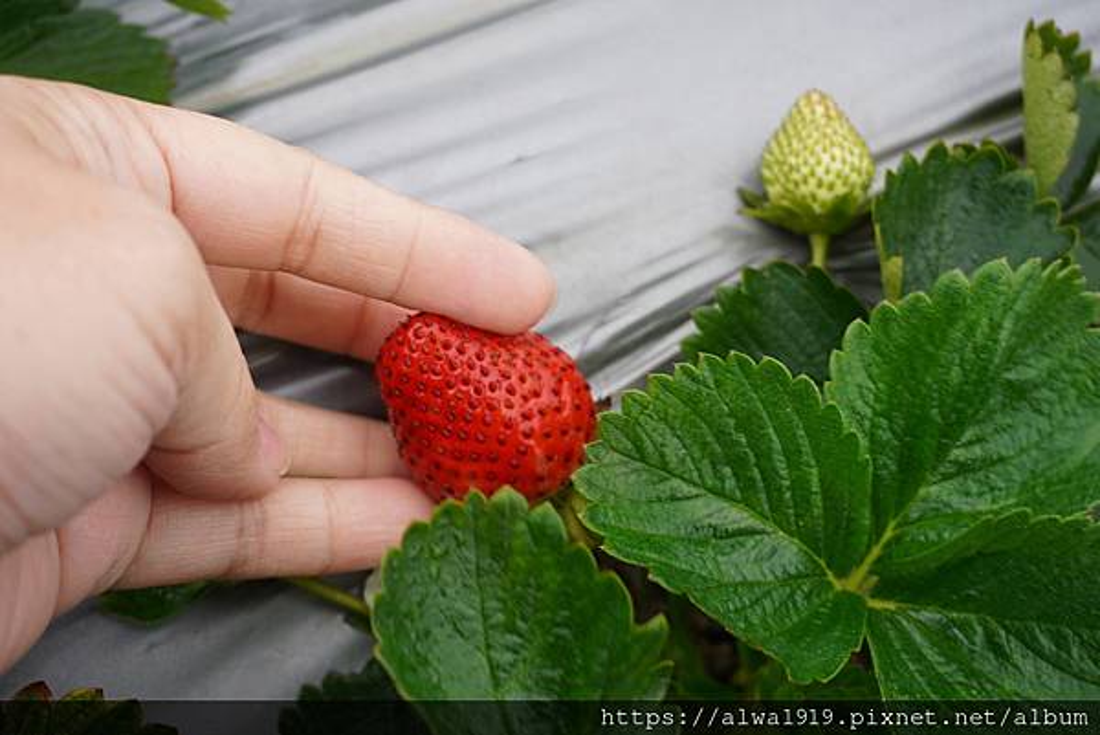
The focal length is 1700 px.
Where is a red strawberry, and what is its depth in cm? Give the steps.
Pixel: (483, 407)
Edge pixels: (376, 363), (583, 448)
Size in the image = √((583 − 376)² + (448 − 363)²) = 224 px
Physical size ≈ 3.4 cm
Distance from the camera = focal length × physical size ÷ size in the image = 1700 × 3.4 ÷ 224 = 25.8 cm
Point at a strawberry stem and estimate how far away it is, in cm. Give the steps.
Pixel: (330, 594)
Edge pixels: (285, 578), (369, 613)
Size in the image = √((369 − 285)² + (613 − 578)²) = 91 px
Physical size ≈ 1.6 cm
Distance from the camera = focal length × physical size ÷ size in the image = 1700 × 1.6 ÷ 91 = 29.9 cm
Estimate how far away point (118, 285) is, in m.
0.204
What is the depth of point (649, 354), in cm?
31.3
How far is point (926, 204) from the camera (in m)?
0.279
